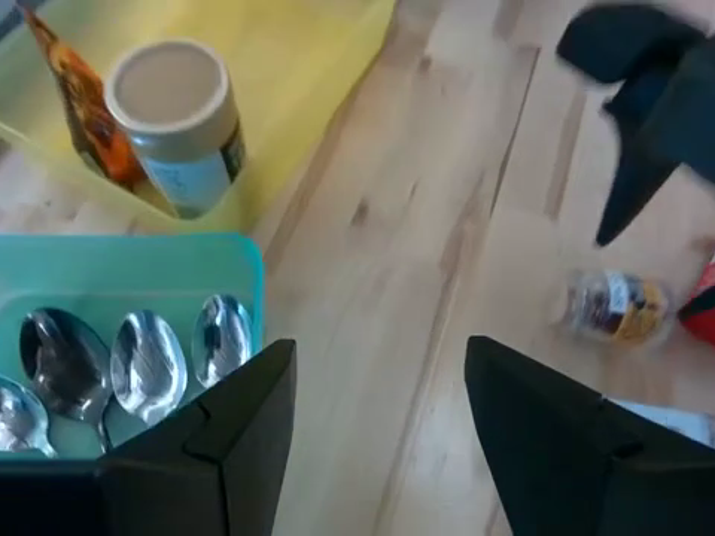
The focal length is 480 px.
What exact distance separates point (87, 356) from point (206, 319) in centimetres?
6.8

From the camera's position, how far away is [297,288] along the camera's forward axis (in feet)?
1.005

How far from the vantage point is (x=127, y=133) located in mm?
219

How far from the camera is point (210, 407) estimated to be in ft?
0.233

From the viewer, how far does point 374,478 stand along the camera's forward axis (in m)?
0.264

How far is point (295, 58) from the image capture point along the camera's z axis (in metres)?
0.384

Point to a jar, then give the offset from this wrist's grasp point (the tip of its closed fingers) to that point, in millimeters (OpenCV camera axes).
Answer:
(178, 125), offset (-87, -85, 106)

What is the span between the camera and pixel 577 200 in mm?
343

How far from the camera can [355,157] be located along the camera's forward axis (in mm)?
348

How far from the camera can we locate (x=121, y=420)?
0.263m

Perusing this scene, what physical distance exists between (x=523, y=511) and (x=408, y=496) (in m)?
0.199

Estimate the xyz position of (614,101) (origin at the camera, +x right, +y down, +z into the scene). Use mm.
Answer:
(113, -73, 216)

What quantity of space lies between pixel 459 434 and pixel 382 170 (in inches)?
7.18

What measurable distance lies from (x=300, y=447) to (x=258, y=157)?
169 millimetres

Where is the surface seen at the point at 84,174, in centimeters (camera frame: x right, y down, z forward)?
(-16.1, -5.5, 27.5)

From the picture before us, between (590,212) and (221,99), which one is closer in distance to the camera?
(221,99)

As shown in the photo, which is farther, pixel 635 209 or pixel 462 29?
pixel 462 29

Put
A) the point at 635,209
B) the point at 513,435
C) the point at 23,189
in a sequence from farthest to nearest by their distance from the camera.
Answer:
the point at 23,189
the point at 635,209
the point at 513,435
